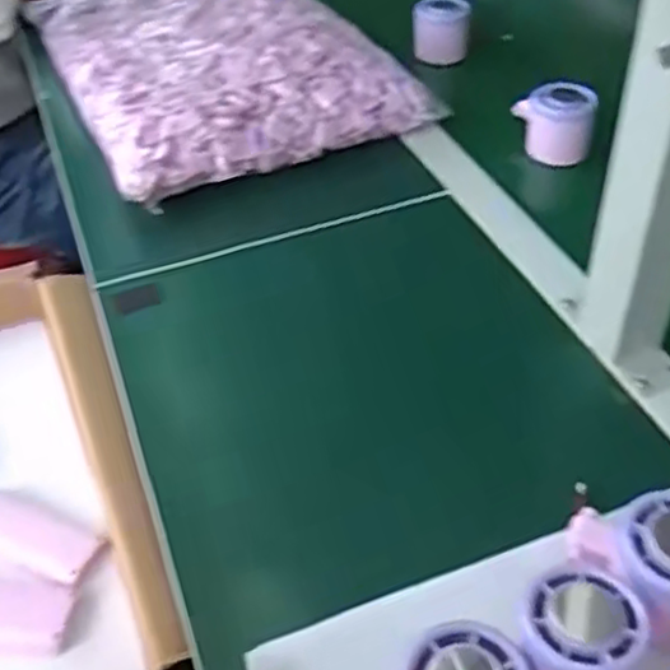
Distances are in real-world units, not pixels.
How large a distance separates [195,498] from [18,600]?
6.23 inches

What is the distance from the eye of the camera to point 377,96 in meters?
0.732

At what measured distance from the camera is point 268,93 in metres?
0.724

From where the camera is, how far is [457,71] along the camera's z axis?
91.0 cm

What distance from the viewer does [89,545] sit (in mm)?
599

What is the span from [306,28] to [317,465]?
1.314 feet

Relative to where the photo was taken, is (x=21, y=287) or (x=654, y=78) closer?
(x=654, y=78)

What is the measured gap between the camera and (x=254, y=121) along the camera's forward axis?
714 millimetres

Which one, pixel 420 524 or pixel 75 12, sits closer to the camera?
pixel 420 524

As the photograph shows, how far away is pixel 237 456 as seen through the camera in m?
0.699

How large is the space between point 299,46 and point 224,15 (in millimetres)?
105

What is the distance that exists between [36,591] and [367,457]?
275 mm

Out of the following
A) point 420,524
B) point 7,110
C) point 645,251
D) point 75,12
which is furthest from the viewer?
point 7,110

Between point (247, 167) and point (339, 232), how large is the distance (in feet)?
0.344

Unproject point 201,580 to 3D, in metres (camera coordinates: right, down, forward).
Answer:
(-0.108, 0.200, 0.709)

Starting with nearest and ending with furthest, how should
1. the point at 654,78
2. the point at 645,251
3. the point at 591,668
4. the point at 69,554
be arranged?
the point at 591,668 → the point at 654,78 → the point at 645,251 → the point at 69,554

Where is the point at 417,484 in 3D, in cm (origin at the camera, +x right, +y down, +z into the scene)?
(7.1, 12.8, 73.2)

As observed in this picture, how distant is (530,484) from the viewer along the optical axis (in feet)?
2.415

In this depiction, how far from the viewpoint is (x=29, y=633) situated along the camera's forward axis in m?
0.571

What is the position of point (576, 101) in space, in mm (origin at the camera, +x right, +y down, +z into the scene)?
(211, -204, 718)

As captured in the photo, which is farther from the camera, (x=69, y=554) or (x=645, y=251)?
(x=69, y=554)

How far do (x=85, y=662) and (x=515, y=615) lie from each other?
0.318 m

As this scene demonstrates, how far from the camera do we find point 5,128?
1.111 meters
